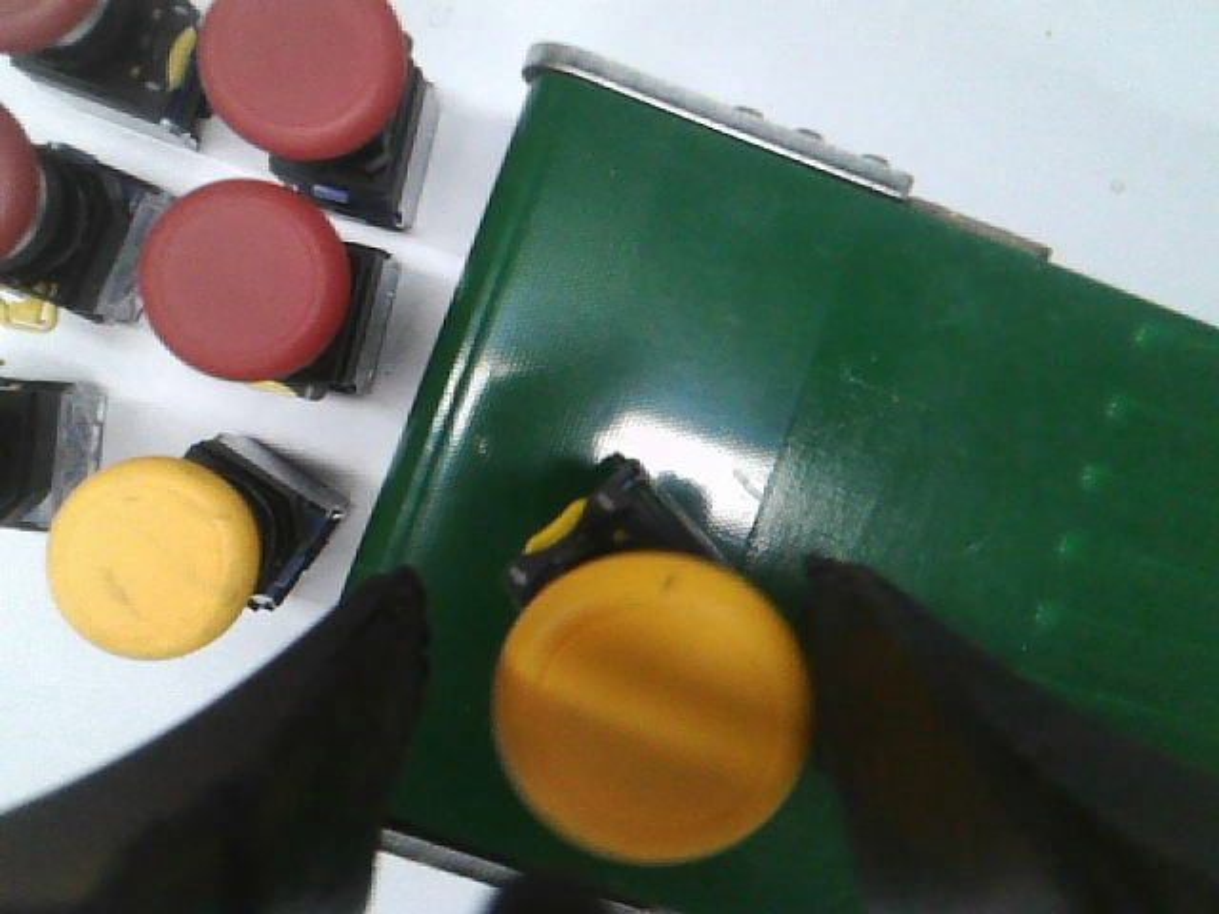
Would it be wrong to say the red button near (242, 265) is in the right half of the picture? yes
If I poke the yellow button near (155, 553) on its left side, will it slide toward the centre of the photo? yes
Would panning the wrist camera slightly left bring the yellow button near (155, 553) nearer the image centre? yes
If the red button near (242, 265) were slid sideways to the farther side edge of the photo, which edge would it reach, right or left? right
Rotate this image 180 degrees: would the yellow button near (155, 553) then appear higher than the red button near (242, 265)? yes
